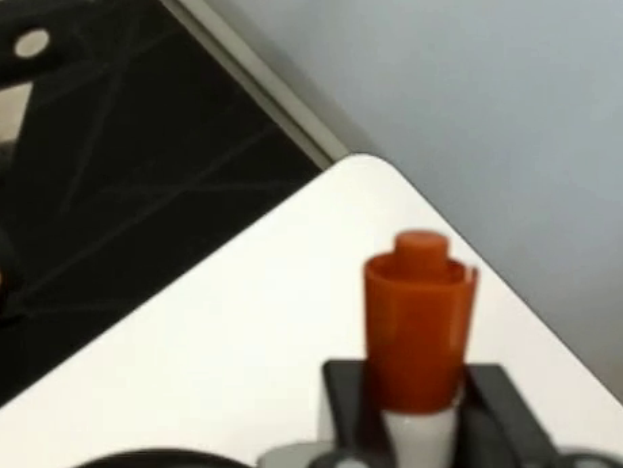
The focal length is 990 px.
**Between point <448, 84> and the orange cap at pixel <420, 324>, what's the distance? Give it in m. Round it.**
~1.15 m

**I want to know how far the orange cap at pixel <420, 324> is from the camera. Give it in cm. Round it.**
~17 cm

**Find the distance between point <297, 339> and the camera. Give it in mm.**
~375 mm

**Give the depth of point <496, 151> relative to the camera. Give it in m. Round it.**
~1.29 m

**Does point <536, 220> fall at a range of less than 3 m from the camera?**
yes

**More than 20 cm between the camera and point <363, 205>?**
yes

